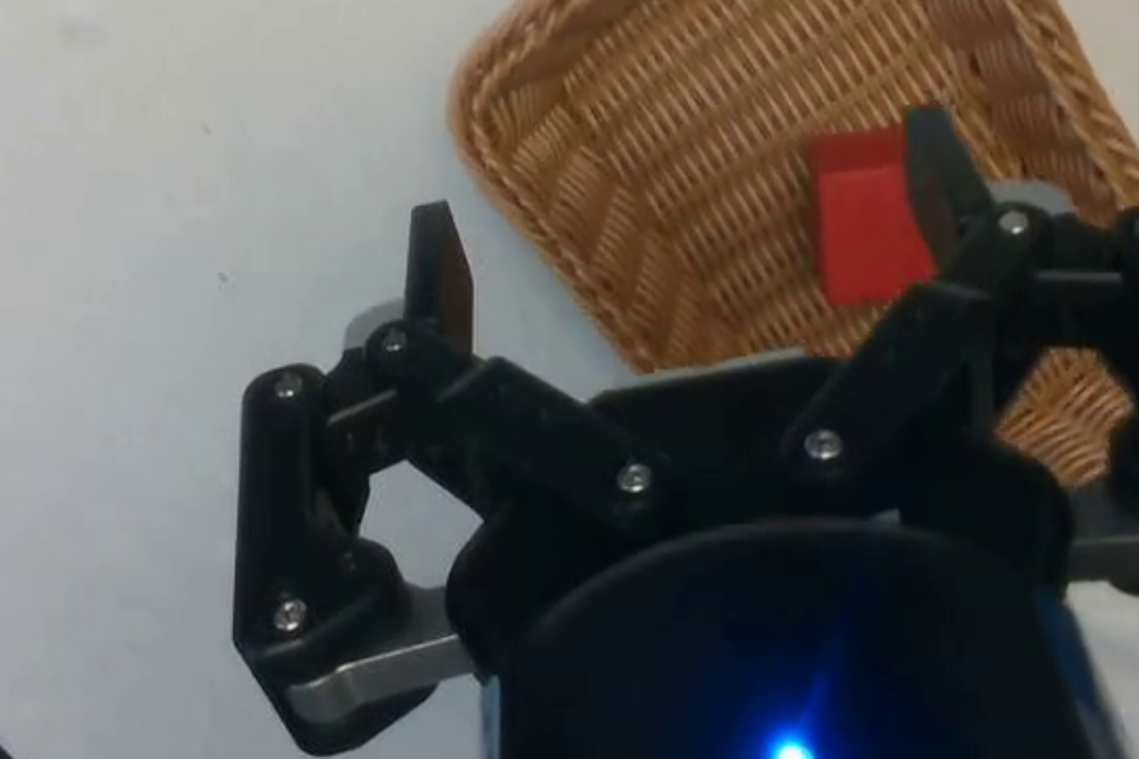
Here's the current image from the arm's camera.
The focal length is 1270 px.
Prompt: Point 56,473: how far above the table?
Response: 0 mm

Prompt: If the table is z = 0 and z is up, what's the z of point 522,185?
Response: 63 mm

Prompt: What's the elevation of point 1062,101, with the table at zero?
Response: 57 mm

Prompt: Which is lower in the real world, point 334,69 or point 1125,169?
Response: point 334,69

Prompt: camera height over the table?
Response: 497 mm

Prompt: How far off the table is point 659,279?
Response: 33 mm

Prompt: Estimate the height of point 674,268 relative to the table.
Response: 20 mm

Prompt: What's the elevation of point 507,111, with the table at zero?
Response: 53 mm

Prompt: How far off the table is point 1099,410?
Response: 21 mm

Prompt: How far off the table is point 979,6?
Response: 33 mm

